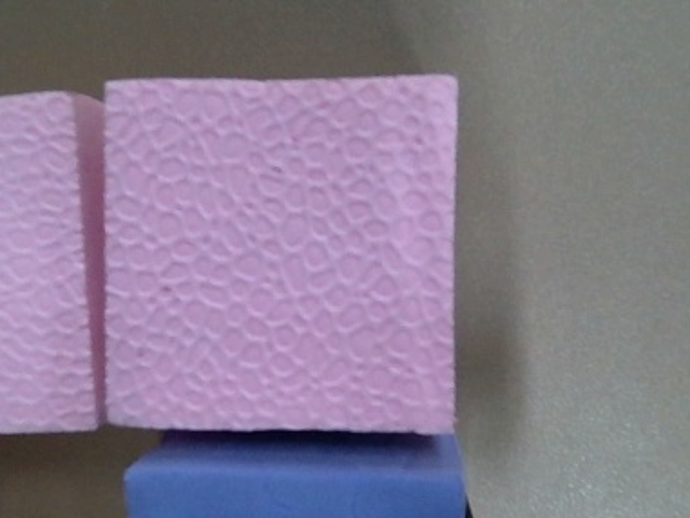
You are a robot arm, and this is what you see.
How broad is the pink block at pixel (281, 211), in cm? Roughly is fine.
6 cm
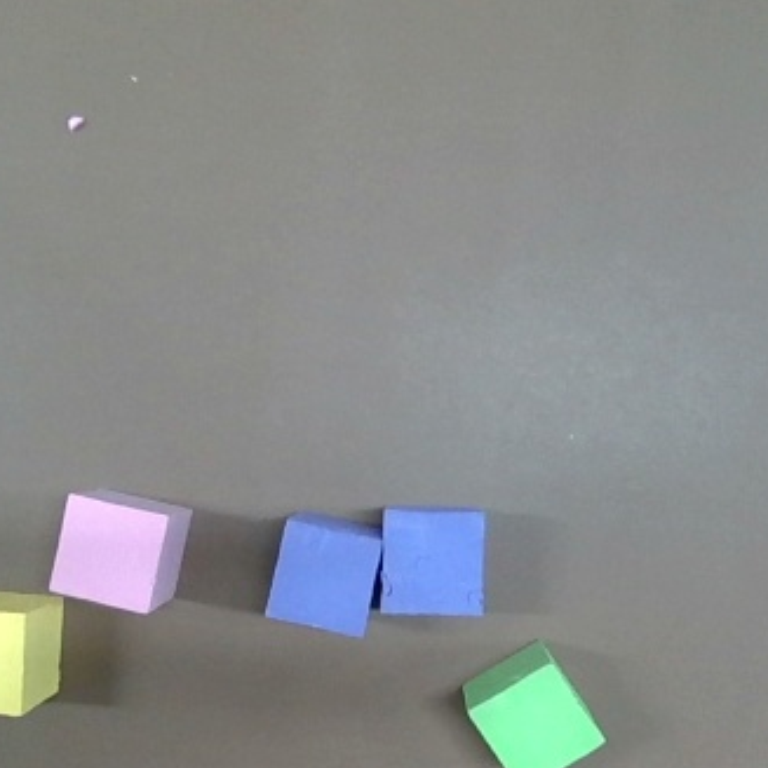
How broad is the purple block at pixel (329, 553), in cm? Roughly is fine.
6 cm
